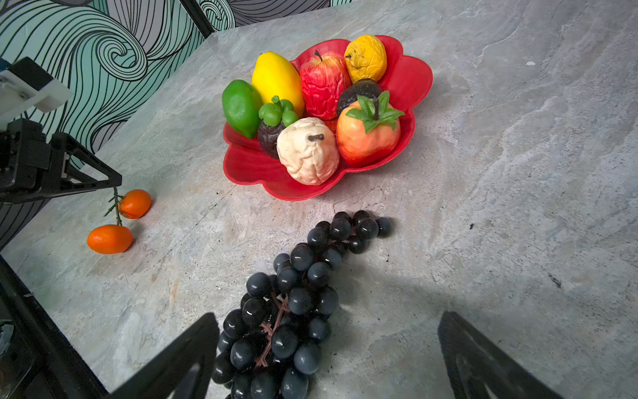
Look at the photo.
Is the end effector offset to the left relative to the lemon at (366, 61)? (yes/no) Yes.
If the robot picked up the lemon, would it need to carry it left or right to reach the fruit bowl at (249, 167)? left
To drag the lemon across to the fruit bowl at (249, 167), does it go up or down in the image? down
